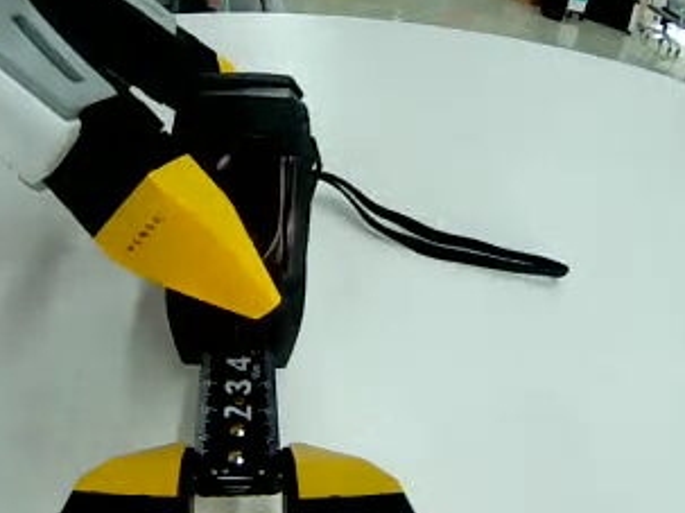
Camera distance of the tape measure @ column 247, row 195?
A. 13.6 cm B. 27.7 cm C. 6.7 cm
A

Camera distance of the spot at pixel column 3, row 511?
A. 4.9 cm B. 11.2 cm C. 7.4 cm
B

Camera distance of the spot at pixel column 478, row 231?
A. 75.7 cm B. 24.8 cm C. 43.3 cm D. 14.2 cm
B

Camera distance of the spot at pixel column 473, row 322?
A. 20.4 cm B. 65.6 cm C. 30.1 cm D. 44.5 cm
A

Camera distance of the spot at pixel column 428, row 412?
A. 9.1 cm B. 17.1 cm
B

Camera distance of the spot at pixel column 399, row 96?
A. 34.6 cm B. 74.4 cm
A

